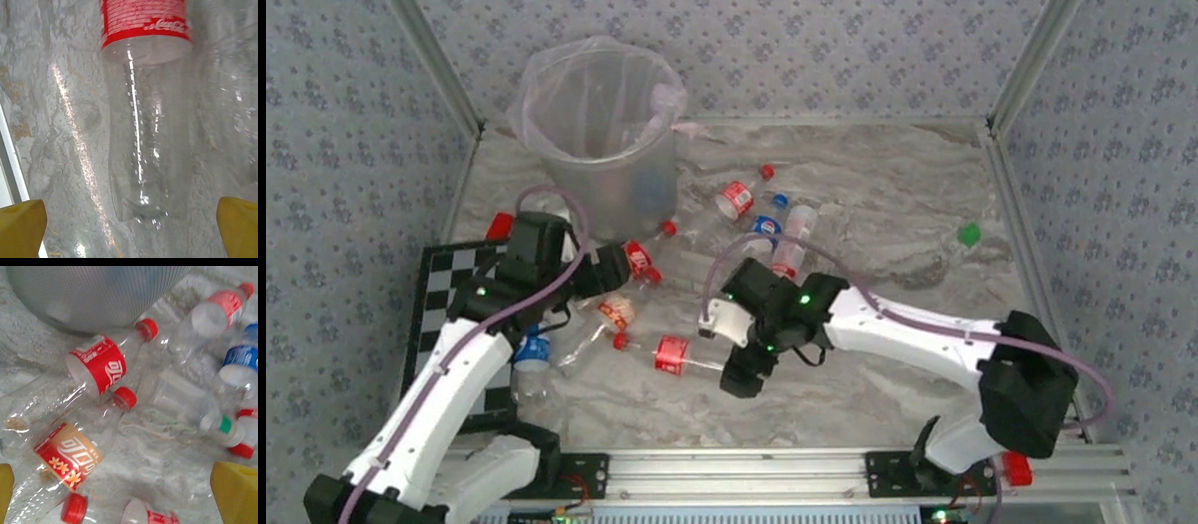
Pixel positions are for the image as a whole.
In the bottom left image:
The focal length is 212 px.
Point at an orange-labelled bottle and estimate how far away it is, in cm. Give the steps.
Pixel: (68, 457)
Endpoints: (41, 433), (88, 474)
Apparent span = √((88 - 41)² + (474 - 433)²) = 62 px
Real span ≈ 6.5 cm
Depth = focal length · real span / apparent span = 212 · 6.5 / 62 = 22.2 cm
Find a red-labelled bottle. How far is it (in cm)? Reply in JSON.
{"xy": [94, 368], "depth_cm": 22.8}
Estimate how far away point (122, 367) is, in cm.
24.7
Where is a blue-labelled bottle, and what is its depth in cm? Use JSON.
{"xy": [242, 363], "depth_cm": 31.9}
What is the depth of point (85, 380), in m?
0.24
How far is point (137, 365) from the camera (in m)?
0.32
